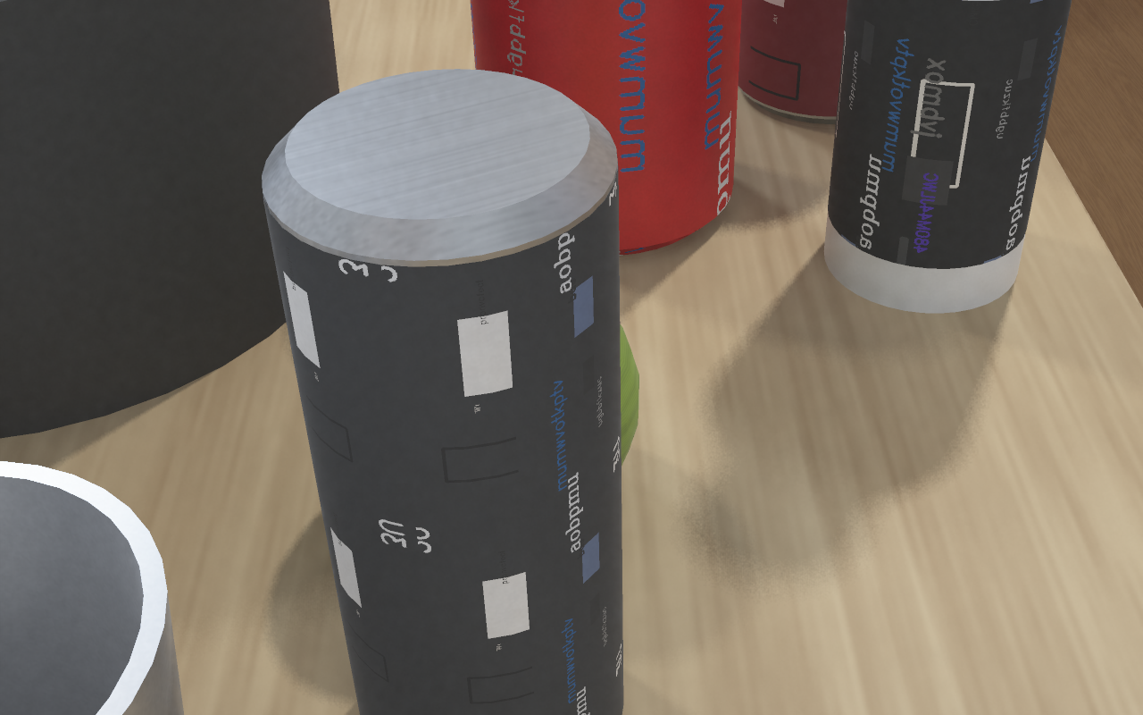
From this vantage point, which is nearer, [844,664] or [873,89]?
[844,664]

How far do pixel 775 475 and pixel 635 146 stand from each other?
0.345 feet

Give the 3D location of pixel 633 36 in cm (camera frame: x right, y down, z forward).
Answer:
(1.6, -8.5, 37.7)

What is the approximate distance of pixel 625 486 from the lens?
346mm

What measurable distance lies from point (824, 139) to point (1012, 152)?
0.112m

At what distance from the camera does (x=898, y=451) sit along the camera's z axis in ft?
1.158

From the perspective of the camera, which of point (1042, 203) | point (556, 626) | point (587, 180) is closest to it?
point (587, 180)

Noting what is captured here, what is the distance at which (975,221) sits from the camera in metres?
0.380

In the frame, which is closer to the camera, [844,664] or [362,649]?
[362,649]

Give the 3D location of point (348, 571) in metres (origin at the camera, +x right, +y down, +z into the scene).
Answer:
(-0.038, 0.036, 0.242)

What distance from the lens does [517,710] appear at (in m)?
0.252

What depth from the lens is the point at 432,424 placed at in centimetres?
21.0

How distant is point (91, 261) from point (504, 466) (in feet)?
0.566

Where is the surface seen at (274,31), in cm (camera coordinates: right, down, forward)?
(-7.5, -8.3, 36.2)

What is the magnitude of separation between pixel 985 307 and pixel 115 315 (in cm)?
23.4

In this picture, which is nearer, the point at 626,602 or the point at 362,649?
the point at 362,649

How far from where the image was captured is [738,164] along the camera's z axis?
466 mm

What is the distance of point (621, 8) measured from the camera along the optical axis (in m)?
0.371

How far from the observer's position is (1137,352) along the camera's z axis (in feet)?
1.252

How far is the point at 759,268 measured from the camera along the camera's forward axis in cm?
41.8

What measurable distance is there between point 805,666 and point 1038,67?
0.164 metres

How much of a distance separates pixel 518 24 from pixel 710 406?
11.4cm

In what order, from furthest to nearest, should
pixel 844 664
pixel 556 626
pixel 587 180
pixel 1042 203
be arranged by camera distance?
pixel 1042 203, pixel 844 664, pixel 556 626, pixel 587 180
